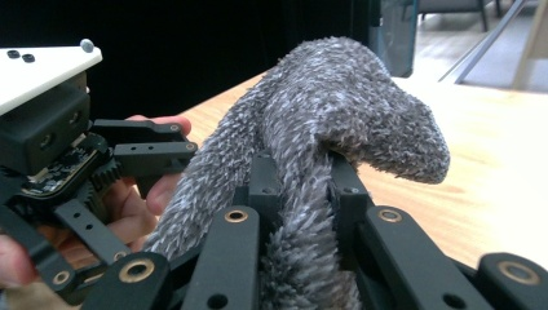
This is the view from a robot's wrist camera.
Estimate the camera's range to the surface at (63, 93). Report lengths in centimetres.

about 13.1 cm

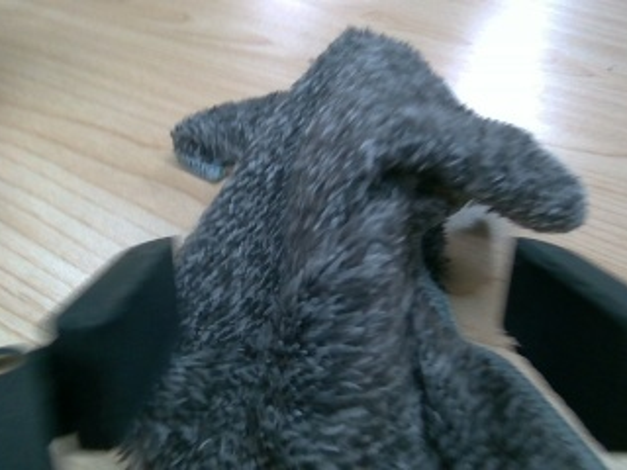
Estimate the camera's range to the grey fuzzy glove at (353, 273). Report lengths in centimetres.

about 8.2 cm

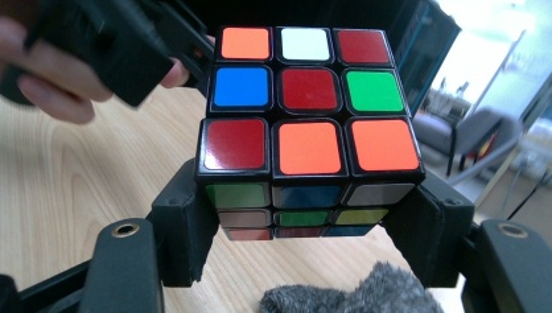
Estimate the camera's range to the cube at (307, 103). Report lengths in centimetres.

about 7.9 cm

